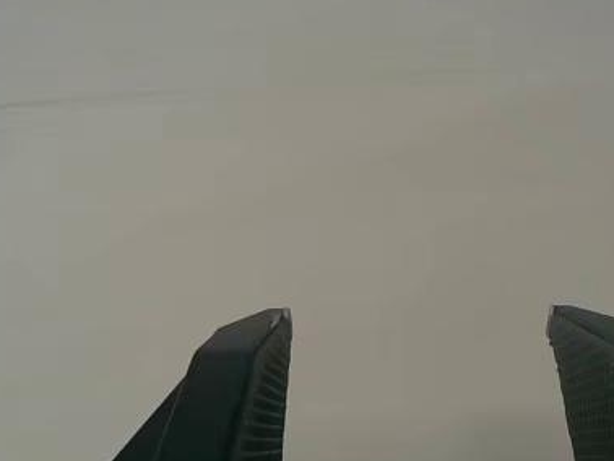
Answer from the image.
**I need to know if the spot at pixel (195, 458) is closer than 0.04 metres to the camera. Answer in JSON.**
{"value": false}

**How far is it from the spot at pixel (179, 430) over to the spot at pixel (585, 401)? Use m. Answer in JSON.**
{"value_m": 0.05}

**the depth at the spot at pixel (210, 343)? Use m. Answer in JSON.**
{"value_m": 0.08}

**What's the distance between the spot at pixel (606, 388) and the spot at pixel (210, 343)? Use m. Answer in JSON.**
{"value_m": 0.05}

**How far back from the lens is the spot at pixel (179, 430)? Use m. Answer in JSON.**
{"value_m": 0.07}

